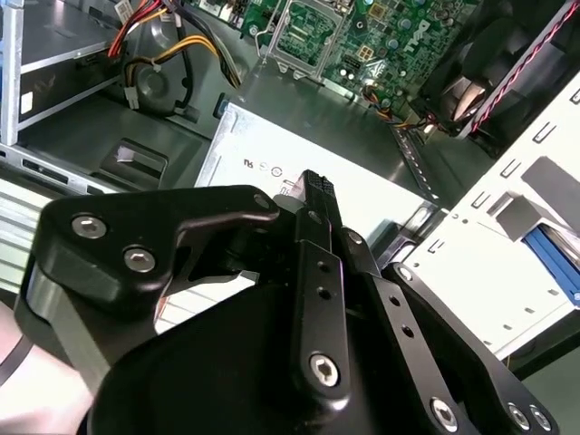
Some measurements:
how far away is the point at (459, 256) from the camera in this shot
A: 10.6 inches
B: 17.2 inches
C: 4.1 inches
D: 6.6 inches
B

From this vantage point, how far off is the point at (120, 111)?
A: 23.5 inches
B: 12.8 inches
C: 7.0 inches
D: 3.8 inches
B

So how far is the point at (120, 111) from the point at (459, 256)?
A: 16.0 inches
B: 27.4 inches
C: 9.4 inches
A

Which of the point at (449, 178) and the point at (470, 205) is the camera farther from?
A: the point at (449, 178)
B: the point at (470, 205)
A

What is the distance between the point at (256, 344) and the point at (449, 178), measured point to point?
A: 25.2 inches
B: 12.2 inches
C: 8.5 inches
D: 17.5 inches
C

